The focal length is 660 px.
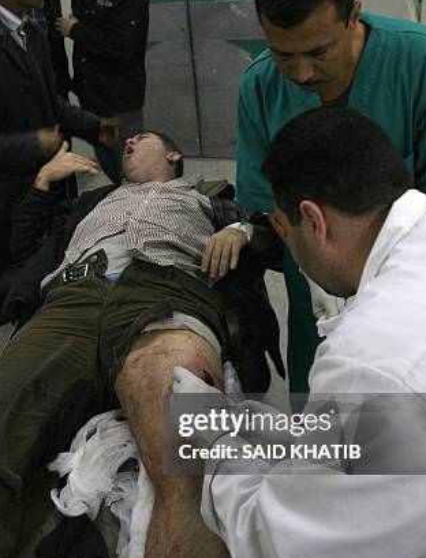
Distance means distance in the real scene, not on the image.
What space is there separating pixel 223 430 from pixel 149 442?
1.03 ft

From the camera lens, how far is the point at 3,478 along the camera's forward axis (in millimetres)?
1349

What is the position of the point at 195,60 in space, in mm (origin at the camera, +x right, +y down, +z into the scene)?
(-106, -1333, 4052)

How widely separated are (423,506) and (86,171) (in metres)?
1.73

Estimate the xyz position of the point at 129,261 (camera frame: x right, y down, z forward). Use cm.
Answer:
(-26, -6, 205)

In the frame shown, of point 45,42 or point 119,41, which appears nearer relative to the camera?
point 45,42

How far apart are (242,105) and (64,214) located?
88 cm

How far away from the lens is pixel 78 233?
2.21 metres

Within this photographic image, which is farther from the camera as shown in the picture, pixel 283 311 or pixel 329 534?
pixel 283 311

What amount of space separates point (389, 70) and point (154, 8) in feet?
9.01

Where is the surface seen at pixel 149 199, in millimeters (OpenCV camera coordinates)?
(-215, -266, 2217)

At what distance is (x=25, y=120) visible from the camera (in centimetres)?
242

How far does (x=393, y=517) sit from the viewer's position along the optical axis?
802 mm

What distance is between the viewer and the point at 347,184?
3.36 ft

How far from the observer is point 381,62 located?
1570 millimetres

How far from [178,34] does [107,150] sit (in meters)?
1.18

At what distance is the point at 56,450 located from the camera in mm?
1549

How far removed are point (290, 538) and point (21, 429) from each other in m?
0.84

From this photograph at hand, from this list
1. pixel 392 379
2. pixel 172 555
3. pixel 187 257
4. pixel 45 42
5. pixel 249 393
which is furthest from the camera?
pixel 45 42

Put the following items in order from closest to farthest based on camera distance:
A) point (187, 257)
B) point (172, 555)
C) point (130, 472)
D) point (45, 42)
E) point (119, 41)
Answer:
point (172, 555) → point (130, 472) → point (187, 257) → point (45, 42) → point (119, 41)

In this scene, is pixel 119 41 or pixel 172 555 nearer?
pixel 172 555

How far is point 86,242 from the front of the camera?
2.15m

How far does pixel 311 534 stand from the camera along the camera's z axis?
833 mm
